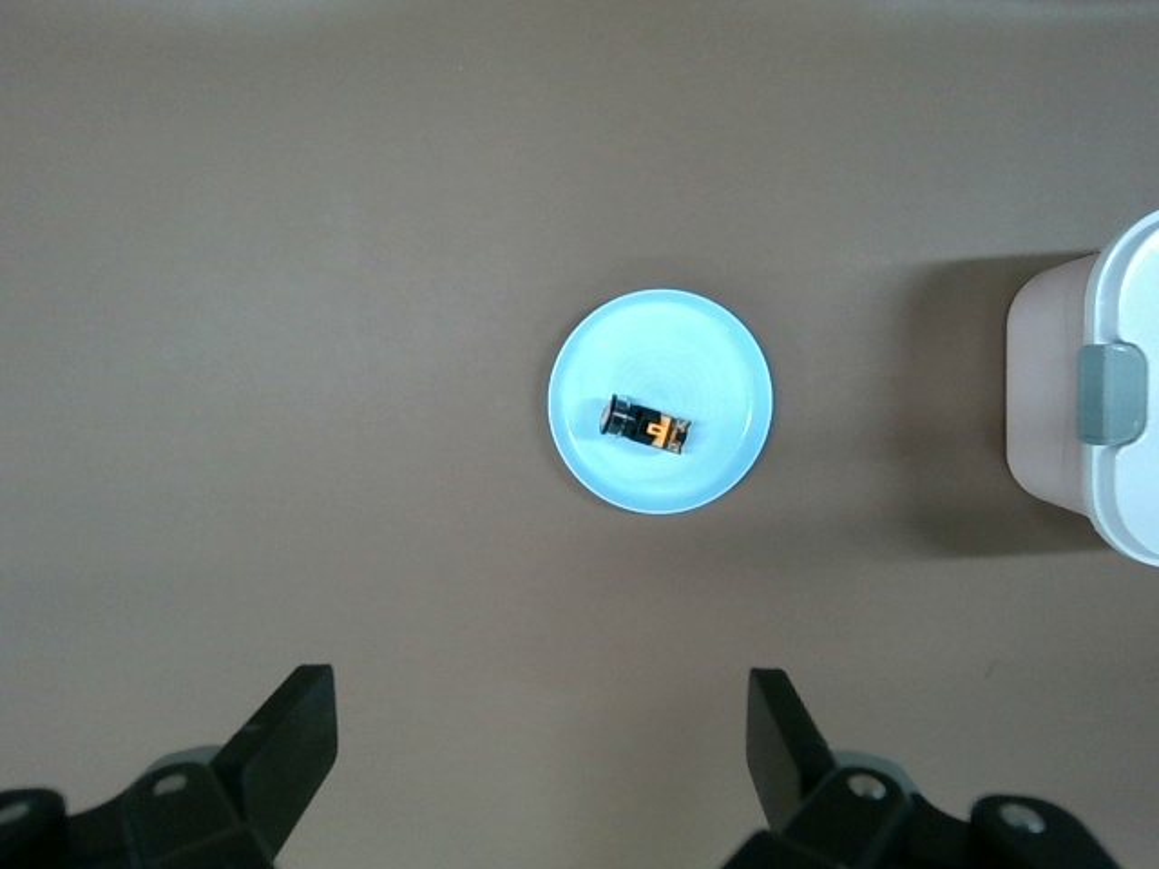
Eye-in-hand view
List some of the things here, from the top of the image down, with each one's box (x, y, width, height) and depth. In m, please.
1. white plastic container: [1007, 212, 152, 355]; 0.458 m
2. blue plate: [547, 290, 226, 224]; 0.592 m
3. black battery: [599, 395, 91, 59]; 0.564 m

